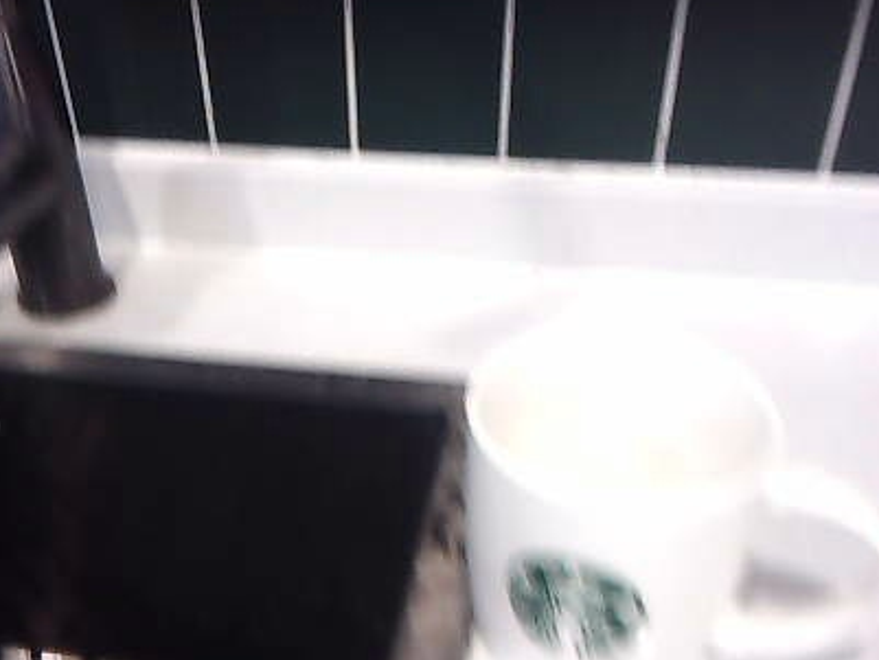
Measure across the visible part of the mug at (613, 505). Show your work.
True span ≈ 11.0 cm
Edges: (467, 505), (877, 505)
Apparent span = 877 - 467 = 410 px
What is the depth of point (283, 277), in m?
0.53
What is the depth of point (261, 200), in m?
0.54
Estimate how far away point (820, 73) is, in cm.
45.4
